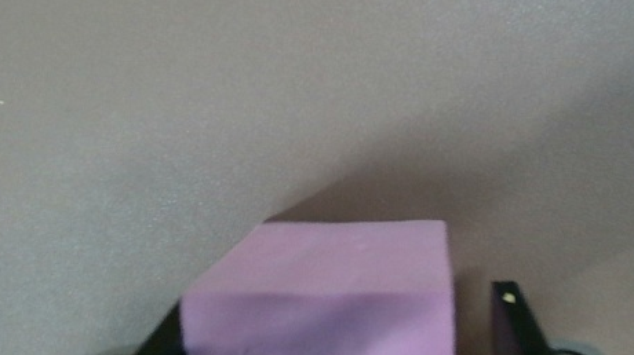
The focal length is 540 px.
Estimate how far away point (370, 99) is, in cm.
17.7
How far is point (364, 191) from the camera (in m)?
0.178
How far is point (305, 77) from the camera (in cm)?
17.8
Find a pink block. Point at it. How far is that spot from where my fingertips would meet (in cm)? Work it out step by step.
Where the fingertips would meet: at (355, 295), depth ≈ 16.4 cm
Pink block: at (319, 326), depth ≈ 12.0 cm
Ahead = object depth - fingertip depth = 12.0 - 16.4 = -4.4 cm
Right of the fingertips ≈ -0.5 cm
Down from the fingertips ≈ -0.9 cm
Straight-line distance = √(ahead² + right² + down²) = √((-4.4)² + (-0.5)² + (-0.9)²) = 4.5 cm
